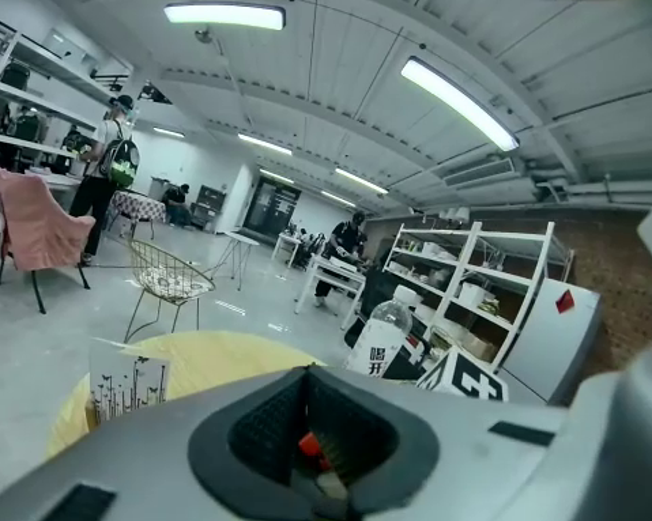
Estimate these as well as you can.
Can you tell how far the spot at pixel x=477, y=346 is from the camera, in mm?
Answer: around 1872 mm
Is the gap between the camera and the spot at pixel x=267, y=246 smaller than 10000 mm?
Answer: yes
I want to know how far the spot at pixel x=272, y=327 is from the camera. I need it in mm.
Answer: around 2039 mm
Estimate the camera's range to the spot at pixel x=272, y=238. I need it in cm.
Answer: around 462.0 cm
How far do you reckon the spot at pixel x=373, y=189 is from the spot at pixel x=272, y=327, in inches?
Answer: around 147.9 in
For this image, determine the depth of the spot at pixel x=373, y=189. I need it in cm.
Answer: around 452.1 cm
